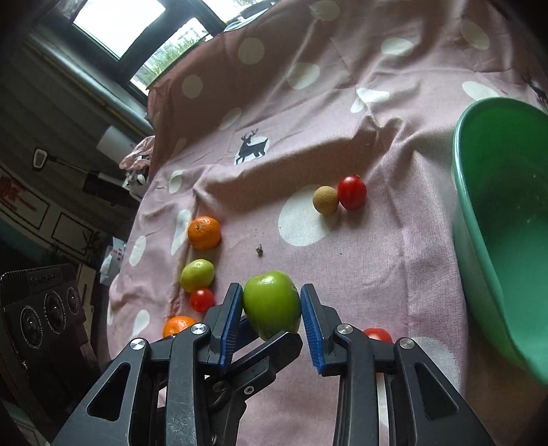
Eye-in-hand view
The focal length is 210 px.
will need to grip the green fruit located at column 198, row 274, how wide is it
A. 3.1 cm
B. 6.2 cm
A. 3.1 cm

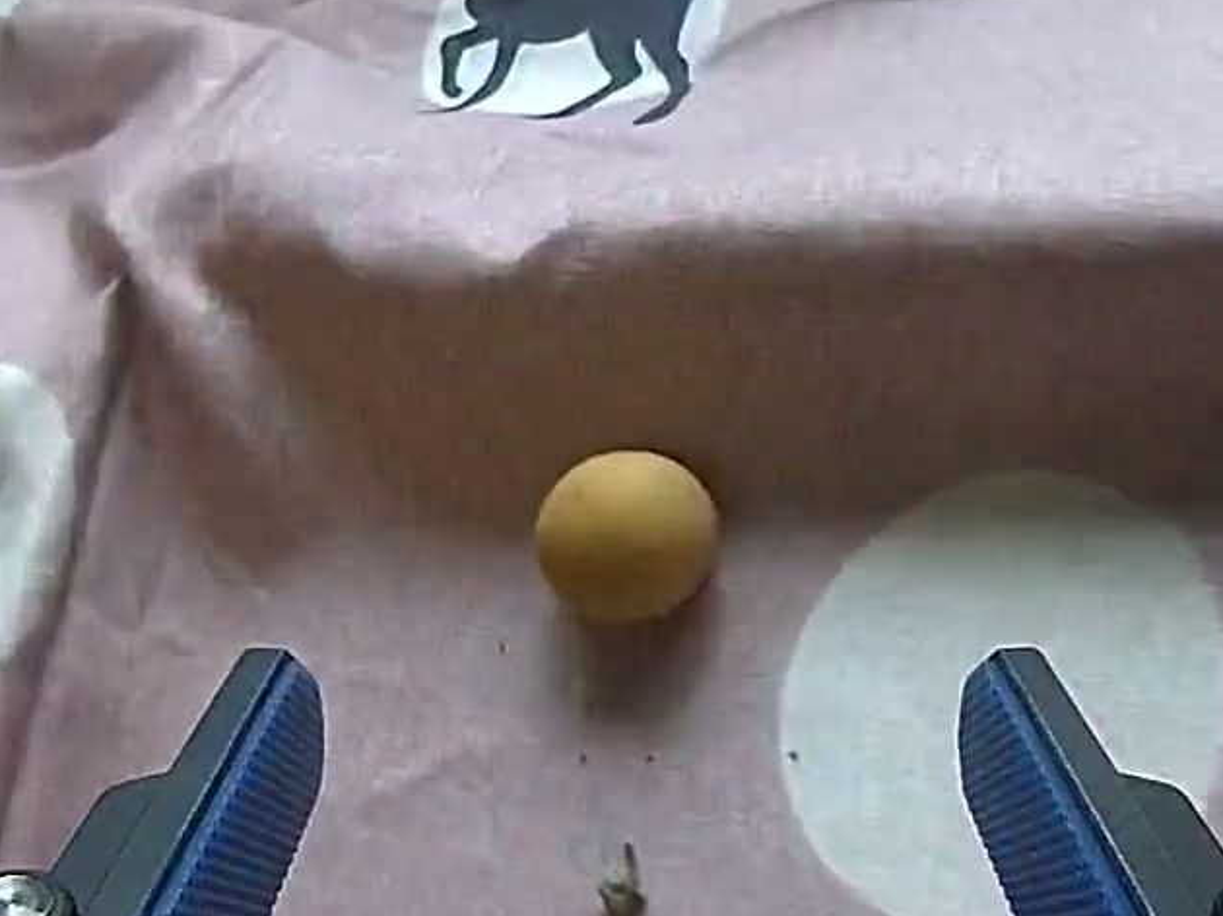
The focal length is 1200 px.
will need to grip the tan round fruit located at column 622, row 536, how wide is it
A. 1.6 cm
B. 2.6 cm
B. 2.6 cm

